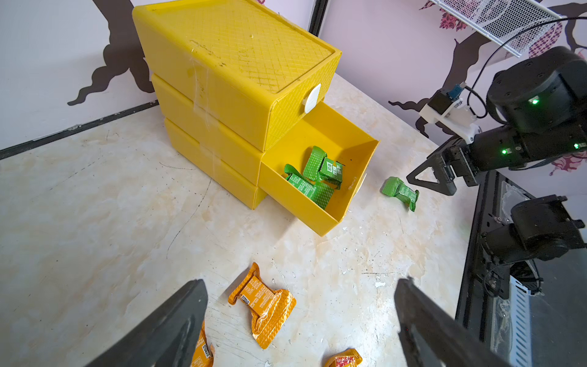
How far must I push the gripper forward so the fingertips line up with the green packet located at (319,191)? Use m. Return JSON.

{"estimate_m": 0.213}

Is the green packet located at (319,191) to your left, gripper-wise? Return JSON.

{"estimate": false}

